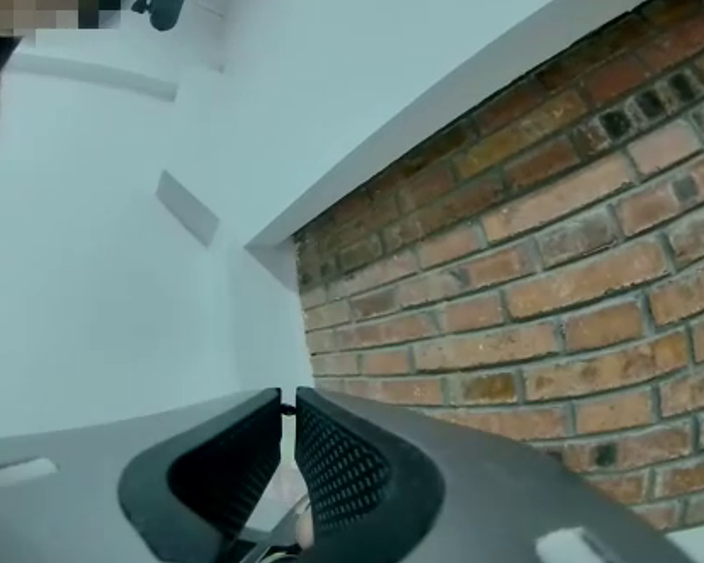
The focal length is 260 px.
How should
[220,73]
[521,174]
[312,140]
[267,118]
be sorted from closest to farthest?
[521,174] < [312,140] < [267,118] < [220,73]

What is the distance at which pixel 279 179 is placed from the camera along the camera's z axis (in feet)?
1.660

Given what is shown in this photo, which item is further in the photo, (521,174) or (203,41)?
(203,41)

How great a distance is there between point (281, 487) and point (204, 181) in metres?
0.791

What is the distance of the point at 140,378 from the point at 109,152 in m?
0.672

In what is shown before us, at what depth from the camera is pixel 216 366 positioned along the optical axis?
0.581 metres

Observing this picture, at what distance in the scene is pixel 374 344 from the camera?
1.771ft

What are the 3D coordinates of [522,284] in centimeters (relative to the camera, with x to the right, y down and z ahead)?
(25.4, 0.8, 36.1)

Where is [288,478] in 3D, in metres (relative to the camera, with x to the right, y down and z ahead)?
(-0.117, 0.425, 0.467)

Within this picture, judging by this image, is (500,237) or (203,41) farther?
(203,41)

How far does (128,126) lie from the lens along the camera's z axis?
0.544 m

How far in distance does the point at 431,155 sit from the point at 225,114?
720mm

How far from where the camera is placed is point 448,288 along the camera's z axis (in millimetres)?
440

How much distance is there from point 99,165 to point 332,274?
756 mm

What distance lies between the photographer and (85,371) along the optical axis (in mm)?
372

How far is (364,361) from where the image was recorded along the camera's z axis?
0.555 meters

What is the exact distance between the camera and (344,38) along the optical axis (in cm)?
37.1

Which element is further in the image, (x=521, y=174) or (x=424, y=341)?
(x=424, y=341)

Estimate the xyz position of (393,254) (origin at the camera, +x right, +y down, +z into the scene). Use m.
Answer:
(0.084, -0.054, 0.517)

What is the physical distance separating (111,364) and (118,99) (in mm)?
887

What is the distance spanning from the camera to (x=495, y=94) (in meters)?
0.370

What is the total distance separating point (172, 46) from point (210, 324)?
1198 millimetres

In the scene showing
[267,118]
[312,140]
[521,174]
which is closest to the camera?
[521,174]
